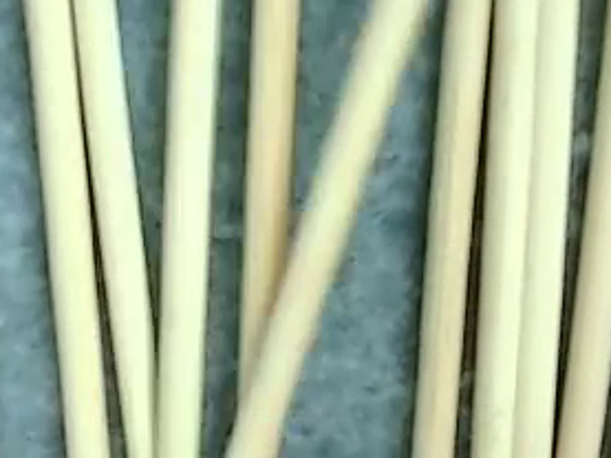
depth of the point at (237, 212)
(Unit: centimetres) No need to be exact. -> 14 centimetres.
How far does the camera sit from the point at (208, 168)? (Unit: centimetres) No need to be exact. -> 13 centimetres.
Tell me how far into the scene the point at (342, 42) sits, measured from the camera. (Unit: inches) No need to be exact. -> 5 inches.
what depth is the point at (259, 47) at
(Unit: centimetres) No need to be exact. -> 13 centimetres.
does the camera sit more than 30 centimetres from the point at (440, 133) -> No.
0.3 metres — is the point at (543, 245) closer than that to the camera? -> Yes.
